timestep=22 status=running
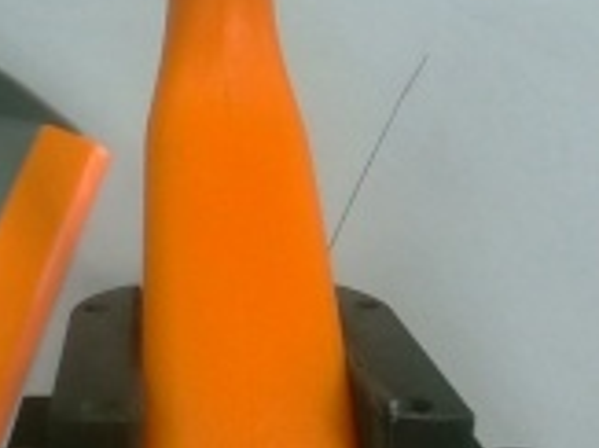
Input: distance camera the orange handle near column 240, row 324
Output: About 9.0 cm
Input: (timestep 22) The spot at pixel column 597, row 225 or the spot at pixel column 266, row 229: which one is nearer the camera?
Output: The spot at pixel column 266, row 229
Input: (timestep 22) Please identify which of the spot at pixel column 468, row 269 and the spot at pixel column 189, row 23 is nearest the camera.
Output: The spot at pixel column 189, row 23
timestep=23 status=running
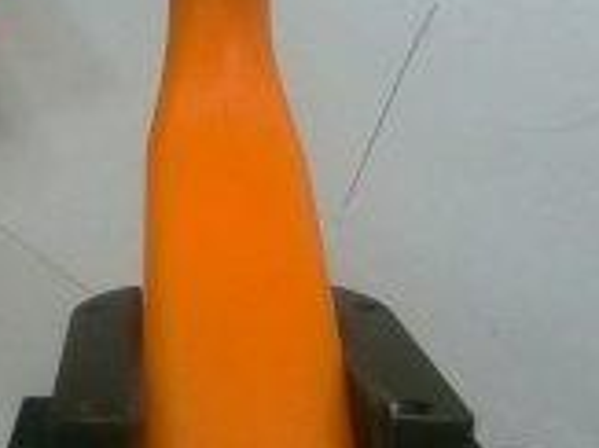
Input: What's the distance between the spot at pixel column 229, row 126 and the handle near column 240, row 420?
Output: About 5.0 cm
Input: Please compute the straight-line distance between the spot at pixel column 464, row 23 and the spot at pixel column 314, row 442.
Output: About 27.0 cm
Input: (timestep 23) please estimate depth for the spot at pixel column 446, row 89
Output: About 29.7 cm
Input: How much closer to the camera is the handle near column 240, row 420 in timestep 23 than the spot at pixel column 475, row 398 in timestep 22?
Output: 8.4 cm
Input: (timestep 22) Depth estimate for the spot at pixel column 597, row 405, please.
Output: About 17.0 cm
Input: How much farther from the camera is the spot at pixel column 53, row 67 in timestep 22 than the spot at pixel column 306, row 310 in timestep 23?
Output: 11.1 cm
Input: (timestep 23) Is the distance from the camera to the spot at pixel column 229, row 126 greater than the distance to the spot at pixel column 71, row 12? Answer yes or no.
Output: No
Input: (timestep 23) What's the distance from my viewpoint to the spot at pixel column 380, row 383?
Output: About 8.3 cm
